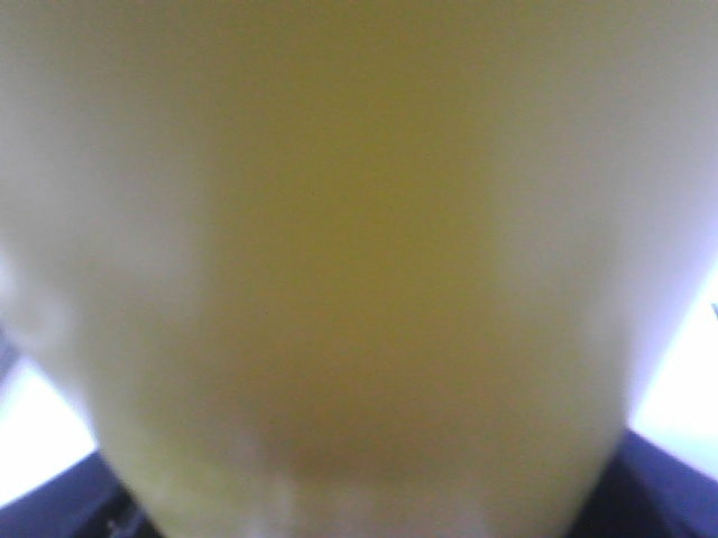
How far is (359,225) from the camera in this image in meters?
0.06

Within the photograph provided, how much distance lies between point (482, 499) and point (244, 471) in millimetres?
28

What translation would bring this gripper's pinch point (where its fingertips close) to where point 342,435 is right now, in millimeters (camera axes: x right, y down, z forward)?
(-4, -13, -57)

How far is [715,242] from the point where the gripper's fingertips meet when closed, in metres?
0.10

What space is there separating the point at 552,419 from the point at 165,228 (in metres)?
0.05

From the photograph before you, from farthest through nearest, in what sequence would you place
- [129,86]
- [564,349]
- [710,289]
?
1. [710,289]
2. [564,349]
3. [129,86]

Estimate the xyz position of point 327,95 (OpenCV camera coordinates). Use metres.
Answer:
(-0.003, -0.016, 0.056)

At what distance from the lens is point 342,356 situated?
6.0 centimetres

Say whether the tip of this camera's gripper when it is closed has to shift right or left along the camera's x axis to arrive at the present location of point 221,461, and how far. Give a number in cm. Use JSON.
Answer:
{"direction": "left", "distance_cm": 1.8}

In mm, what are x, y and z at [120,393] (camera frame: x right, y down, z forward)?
(-27, 16, 65)

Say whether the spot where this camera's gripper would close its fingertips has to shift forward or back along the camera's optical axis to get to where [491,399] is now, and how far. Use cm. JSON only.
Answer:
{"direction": "back", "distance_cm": 5.2}

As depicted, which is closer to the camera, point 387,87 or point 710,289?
point 387,87

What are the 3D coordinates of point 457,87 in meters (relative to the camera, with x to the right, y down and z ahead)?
(0.010, -0.017, 0.056)

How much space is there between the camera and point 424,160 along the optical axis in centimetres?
5.7

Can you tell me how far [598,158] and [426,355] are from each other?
0.111 ft

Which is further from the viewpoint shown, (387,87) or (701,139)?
(701,139)

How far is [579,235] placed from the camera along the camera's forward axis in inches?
3.00

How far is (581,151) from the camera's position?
2.63 inches

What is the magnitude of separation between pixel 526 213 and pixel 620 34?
0.02 m

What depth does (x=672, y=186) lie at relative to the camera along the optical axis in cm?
9.3

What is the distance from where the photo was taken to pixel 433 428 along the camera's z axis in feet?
0.20

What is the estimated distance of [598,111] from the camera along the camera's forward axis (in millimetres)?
65

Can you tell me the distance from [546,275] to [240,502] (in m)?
0.05

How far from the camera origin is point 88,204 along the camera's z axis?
58 millimetres

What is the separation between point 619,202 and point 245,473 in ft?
0.21

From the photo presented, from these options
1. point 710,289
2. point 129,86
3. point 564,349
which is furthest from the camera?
point 710,289

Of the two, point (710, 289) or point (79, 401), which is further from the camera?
point (710, 289)
